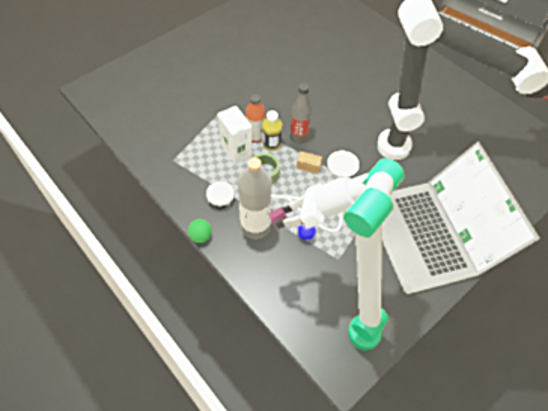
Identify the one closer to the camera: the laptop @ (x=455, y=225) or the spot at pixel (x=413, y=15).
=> the spot at pixel (x=413, y=15)
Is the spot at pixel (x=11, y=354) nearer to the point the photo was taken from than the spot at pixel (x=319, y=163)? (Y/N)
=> N
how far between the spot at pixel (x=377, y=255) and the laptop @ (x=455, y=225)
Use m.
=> approximately 0.59 metres
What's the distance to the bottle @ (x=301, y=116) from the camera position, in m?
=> approximately 1.53 metres
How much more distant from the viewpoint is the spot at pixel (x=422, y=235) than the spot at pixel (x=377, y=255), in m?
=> approximately 0.49 metres
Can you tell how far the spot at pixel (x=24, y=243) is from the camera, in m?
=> approximately 2.18 metres
